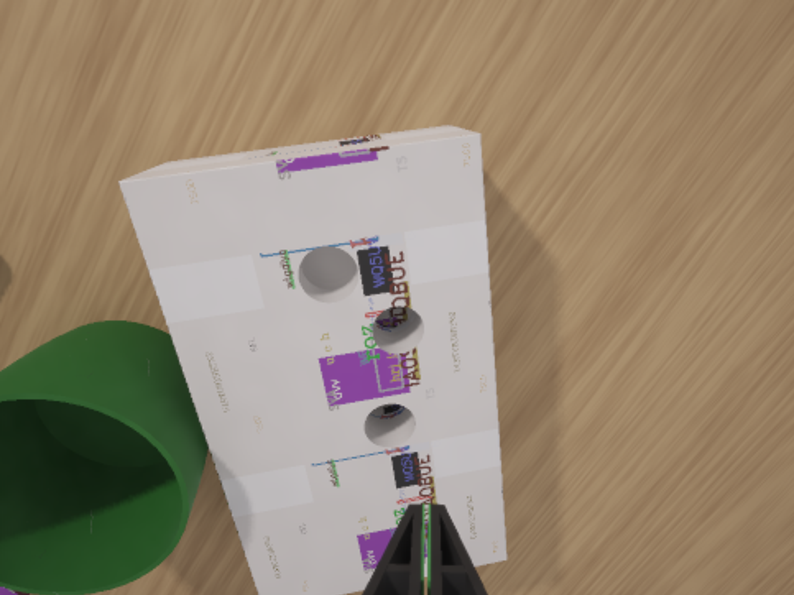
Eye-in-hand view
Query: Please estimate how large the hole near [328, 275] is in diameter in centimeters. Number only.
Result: 2.3
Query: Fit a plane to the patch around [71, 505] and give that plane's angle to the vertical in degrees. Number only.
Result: 5
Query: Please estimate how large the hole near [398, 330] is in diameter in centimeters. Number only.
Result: 2.1
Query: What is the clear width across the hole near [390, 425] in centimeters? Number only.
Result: 2.3
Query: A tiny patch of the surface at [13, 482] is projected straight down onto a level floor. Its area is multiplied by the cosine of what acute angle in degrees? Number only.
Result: 86
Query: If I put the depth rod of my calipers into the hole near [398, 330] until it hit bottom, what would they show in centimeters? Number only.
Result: 2.9
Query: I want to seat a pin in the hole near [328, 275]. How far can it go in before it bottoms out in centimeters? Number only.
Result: 1.5
